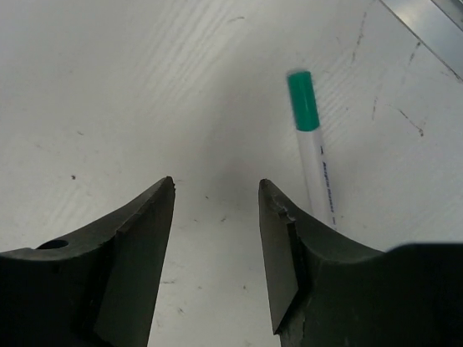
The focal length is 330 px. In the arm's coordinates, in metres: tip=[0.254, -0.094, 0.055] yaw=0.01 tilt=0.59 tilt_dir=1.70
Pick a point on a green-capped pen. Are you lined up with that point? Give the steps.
Green-capped pen: pixel (314, 155)
Going straight down, the gripper lands at: (225, 155)
Gap right in the image ~ 0.052 m
Gap up in the image ~ 0.002 m
Image right, in the arm's axes = (cos(yaw), sin(yaw)) = (cos(0.01), sin(0.01)) = (1.000, 0.010)
Image up, in the arm's axes = (-sin(yaw), cos(yaw)) = (-0.010, 1.000)
Move = gap right * image right + gap up * image up = 0.052 * (1.000, 0.010) + 0.002 * (-0.010, 1.000) = (0.052, 0.003) m
New position = tip + move = (0.254, -0.094) + (0.052, 0.003) = (0.306, -0.091) m
Length of the move = sqrt(0.052**2 + 0.003**2) = 0.052 m
Lined up (within 0.02 m)? 0.052 >= 0.02, so no
